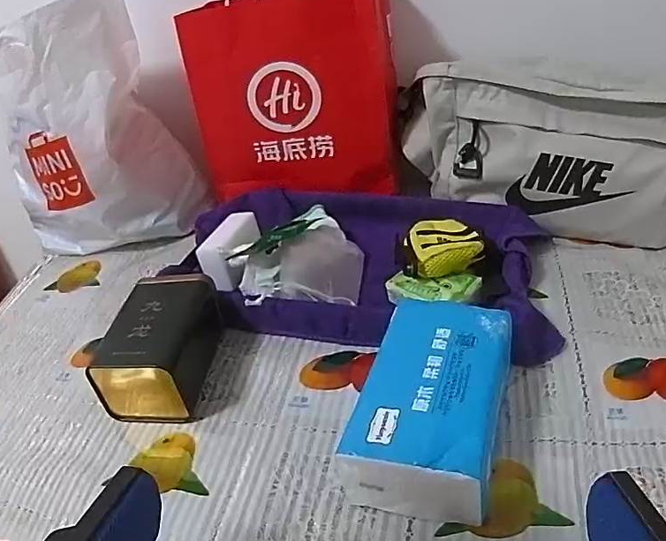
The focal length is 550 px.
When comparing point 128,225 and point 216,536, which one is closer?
point 216,536

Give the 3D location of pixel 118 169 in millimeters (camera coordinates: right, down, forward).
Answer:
(-247, -119, 587)

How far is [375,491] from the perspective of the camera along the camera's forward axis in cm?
31.3

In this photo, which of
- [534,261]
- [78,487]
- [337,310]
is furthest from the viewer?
[534,261]

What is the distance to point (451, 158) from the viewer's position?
0.587 metres

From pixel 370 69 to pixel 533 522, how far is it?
0.472 metres

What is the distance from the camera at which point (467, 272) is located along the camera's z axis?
0.485 metres

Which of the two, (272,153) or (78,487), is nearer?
(78,487)

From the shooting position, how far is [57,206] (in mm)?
620

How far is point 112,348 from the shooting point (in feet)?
1.328

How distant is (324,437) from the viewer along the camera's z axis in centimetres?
38.8

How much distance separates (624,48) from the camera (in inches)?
23.83

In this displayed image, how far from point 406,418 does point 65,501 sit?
0.875 feet

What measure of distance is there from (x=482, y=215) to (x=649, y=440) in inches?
12.19

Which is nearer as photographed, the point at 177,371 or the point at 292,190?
the point at 177,371

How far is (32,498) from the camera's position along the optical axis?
1.174 feet

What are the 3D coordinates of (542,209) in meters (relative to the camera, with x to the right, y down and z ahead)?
(0.223, -0.068, 0.552)

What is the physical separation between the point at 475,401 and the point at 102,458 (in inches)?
11.47

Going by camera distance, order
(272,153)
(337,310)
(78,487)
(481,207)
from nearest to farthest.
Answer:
(78,487) < (337,310) < (481,207) < (272,153)

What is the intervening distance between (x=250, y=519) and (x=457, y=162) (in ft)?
1.382

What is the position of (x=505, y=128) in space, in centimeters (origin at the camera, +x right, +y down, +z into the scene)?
(17.8, -15.2, 54.0)

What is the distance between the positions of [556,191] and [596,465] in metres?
0.309

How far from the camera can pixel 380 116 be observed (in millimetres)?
596
